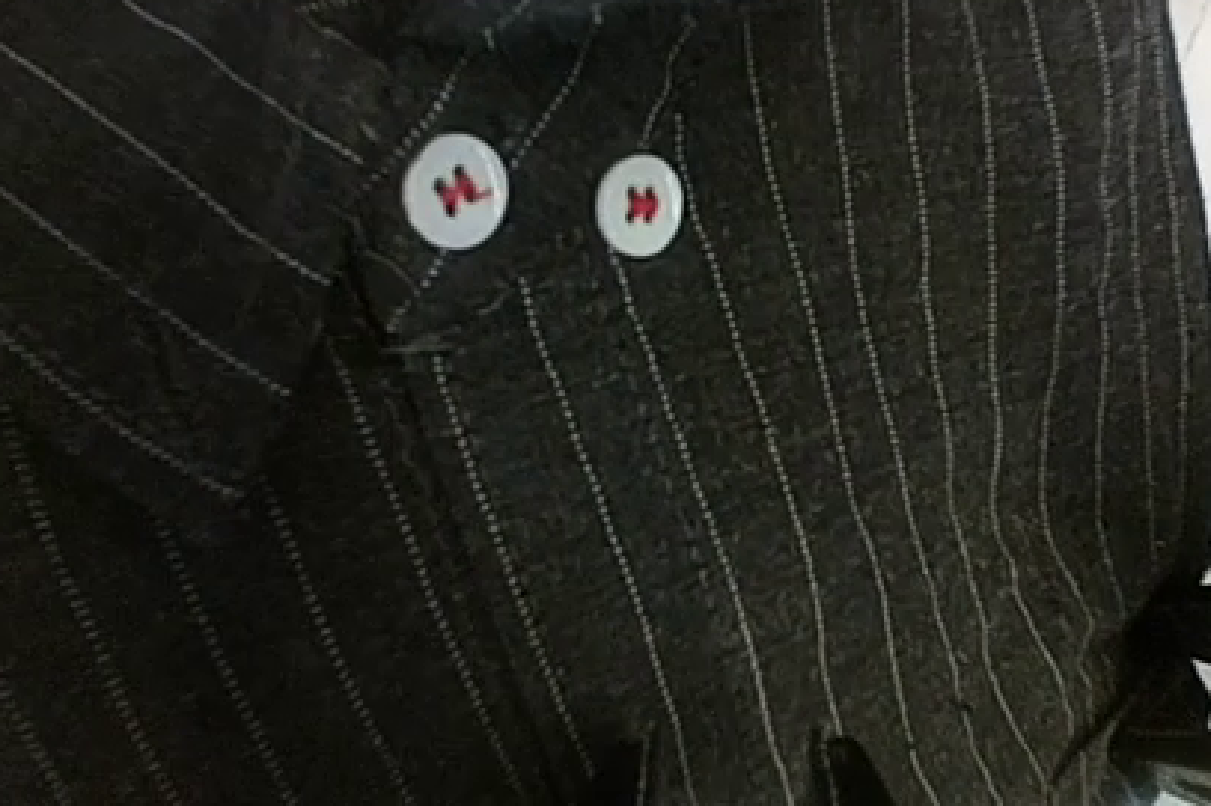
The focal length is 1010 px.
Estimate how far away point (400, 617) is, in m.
0.098
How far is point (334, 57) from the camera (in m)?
0.098
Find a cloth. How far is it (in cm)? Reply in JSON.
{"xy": [245, 551], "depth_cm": 9.2}
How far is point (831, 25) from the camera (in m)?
0.128
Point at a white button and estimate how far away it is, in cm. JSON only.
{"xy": [456, 179], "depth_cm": 10.3}
